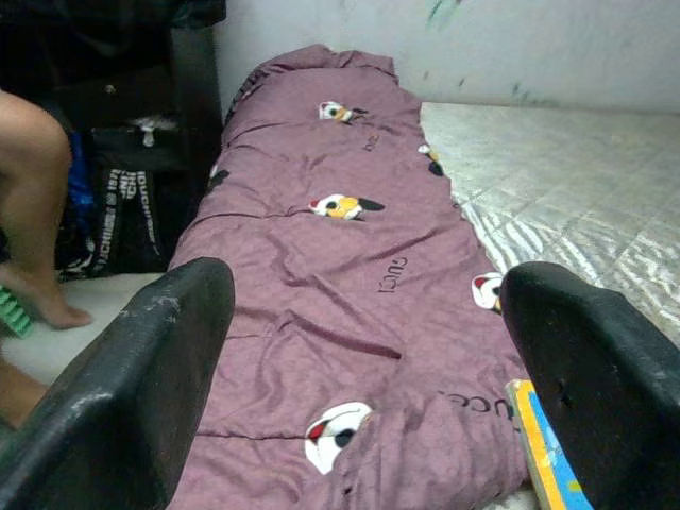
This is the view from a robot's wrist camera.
In this image, the depth of the blanket near 340,244 is roughly 65.3 cm.
From where the picture was taken, the spot at 27,384 is about 77.9 cm away.
The camera's distance to the spot at 511,120 comes out to 118.5 cm.
Between the spot at 553,247 and the spot at 157,183, the greater distance from the camera belongs to the spot at 157,183.
Seen from the camera, of the spot at 63,274 and the spot at 537,289 the further one is the spot at 63,274.
The scene depth at the spot at 611,172 is 95.2 cm.
